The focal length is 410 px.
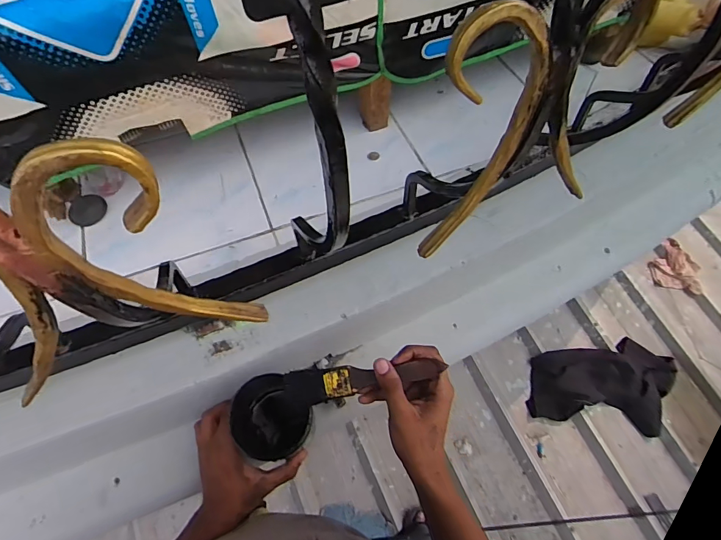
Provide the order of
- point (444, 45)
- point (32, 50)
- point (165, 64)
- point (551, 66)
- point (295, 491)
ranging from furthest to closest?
point (295, 491) > point (444, 45) > point (165, 64) > point (32, 50) > point (551, 66)

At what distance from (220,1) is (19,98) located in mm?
270

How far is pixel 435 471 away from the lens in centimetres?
41.9

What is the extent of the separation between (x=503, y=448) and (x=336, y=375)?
50.75 inches

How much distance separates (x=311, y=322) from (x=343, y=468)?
117.9cm

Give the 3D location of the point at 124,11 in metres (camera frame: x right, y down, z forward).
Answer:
(-0.270, -0.296, 0.470)

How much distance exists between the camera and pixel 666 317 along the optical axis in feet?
5.903

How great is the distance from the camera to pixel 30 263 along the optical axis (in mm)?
165

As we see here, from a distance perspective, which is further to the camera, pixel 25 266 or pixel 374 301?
pixel 374 301

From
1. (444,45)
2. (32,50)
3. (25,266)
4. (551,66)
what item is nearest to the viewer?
(25,266)

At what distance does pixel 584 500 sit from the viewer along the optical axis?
141.9cm

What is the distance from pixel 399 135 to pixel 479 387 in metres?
1.091

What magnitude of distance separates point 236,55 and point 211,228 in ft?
0.946

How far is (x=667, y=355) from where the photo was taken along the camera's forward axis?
1.743 m

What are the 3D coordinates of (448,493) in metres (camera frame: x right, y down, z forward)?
(0.088, 0.225, 0.414)

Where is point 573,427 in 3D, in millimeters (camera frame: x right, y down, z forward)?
(798, 592, 1546)

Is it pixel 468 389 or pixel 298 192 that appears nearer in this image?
pixel 298 192

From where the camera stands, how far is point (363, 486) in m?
1.444

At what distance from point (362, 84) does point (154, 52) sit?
0.330 metres

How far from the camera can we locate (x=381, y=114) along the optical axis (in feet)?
2.585

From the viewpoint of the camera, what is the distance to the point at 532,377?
1604mm

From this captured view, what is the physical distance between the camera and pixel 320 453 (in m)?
1.509
